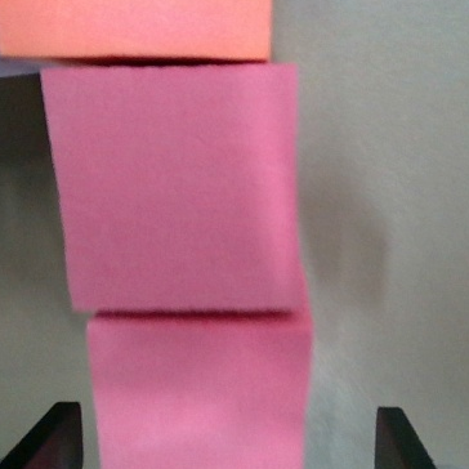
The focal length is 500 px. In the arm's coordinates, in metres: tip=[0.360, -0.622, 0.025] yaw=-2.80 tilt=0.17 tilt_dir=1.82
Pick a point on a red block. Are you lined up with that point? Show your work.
Red block: at (200, 414)
Going straight down, the gripper lands at: (230, 432)
Offset right in the picture ≈ -0.006 m
Offset up in the picture ≈ 0.023 m
Picture right, in the arm's axes = (cos(yaw), sin(yaw)) = (cos(-2.80), sin(-2.80)) = (-0.942, -0.335)
Picture up, in the arm's axes = (-sin(yaw), cos(yaw)) = (0.335, -0.942)
Move = offset right × picture right + offset up × picture up = -0.006 × (-0.942, -0.335) + 0.023 × (0.335, -0.942) = (0.013, -0.020) m
New position = tip + move = (0.360, -0.622) + (0.013, -0.020) = (0.373, -0.642) m
Distance to move = √(0.013² + (-0.020)²) = 0.024 m
Lined up (within 0.02 m)? 0.024 ≥ 0.02, so no
